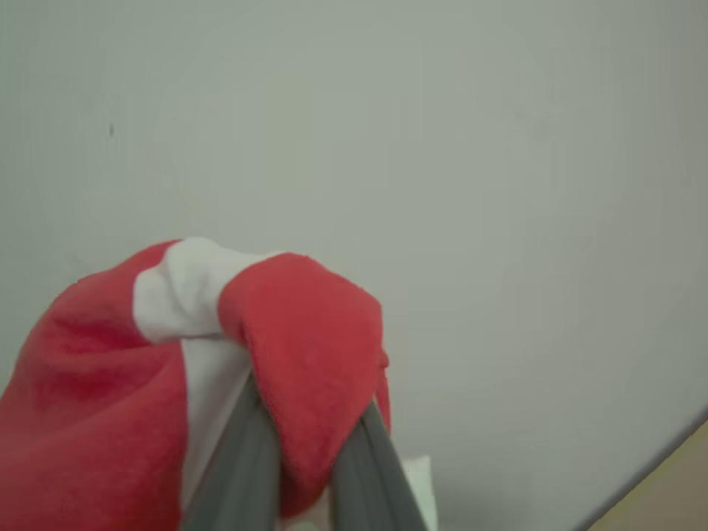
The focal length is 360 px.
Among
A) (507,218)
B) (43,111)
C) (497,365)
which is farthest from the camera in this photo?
(497,365)

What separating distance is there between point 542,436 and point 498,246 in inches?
14.34

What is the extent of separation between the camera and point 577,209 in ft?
1.529

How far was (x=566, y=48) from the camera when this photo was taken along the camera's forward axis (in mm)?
399

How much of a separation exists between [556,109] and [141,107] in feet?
1.382

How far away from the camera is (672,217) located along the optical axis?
1.604 feet

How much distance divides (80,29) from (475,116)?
37.7 centimetres

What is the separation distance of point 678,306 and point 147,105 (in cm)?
71.7

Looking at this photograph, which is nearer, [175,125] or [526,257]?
[175,125]

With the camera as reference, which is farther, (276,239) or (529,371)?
(529,371)

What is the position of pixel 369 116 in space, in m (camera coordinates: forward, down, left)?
(0.376, -0.148, -0.014)

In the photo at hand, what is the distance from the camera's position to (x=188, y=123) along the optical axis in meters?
0.337

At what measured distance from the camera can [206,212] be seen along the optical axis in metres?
0.367

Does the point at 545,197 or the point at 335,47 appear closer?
the point at 335,47

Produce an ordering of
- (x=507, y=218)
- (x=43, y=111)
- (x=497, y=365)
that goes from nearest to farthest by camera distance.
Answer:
(x=43, y=111) → (x=507, y=218) → (x=497, y=365)

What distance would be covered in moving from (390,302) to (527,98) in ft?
0.857

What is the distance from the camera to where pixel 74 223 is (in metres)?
0.337

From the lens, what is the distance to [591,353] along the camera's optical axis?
557mm

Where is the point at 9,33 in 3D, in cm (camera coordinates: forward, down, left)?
(27.8, -20.0, 29.1)

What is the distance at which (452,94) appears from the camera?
1.273 feet

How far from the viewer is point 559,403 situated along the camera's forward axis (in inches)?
22.97

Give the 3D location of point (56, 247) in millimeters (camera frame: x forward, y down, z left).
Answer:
(339, -20, 306)

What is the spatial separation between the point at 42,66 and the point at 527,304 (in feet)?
1.929
